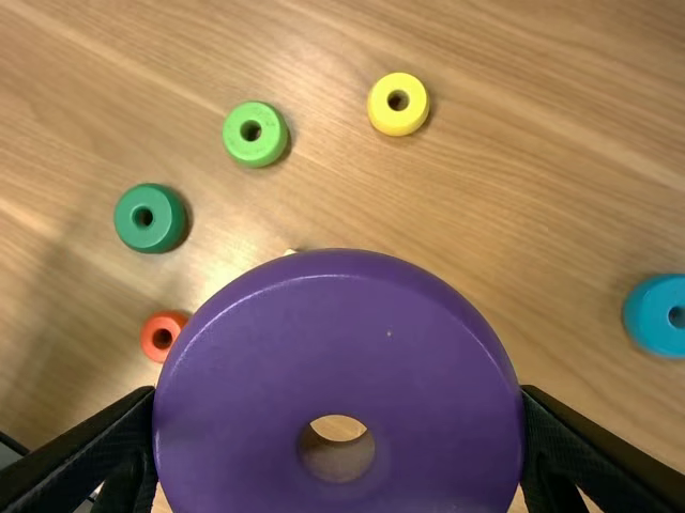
pixel (411, 42) distance from viewpoint: 34 centimeters
measured distance pixel (430, 442) to pixel (648, 150): 35 centimeters
camera depth of pixel (648, 150): 32 centimeters
estimated depth of pixel (225, 414): 8 centimeters
distance pixel (391, 301) to pixel (225, 414): 4 centimeters
distant one of pixel (430, 442), pixel (444, 46): pixel (444, 46)
pixel (112, 83) ↔ pixel (411, 42) distance: 26 centimeters
depth reading for pixel (391, 301): 8 centimeters
